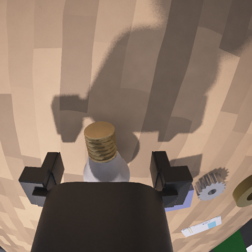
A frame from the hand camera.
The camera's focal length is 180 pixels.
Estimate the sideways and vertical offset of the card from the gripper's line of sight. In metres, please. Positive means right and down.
[+0.187, +0.225]

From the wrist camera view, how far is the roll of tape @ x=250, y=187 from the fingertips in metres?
0.224

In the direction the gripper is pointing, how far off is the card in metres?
0.030

